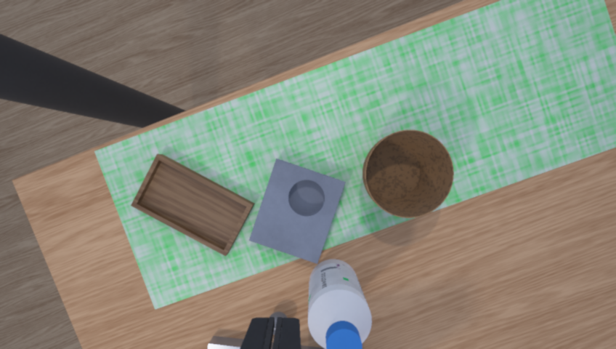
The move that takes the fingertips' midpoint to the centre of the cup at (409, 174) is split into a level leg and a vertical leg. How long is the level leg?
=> Roughly 12.2 cm
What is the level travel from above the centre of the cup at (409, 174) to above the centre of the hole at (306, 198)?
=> Roughly 11.1 cm
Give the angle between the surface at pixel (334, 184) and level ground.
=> Roughly 0°
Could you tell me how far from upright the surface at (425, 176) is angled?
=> Roughly 19°
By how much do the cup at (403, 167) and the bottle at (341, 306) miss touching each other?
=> Roughly 8.3 cm
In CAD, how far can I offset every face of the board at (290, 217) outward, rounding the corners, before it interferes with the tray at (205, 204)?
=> Roughly 1.0 cm
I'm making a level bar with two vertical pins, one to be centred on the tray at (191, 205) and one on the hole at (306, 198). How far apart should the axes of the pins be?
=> Roughly 14.1 cm
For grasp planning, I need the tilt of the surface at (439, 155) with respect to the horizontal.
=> Roughly 84°
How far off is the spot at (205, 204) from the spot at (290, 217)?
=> Roughly 10.9 cm
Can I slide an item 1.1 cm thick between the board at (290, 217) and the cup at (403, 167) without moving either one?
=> Yes
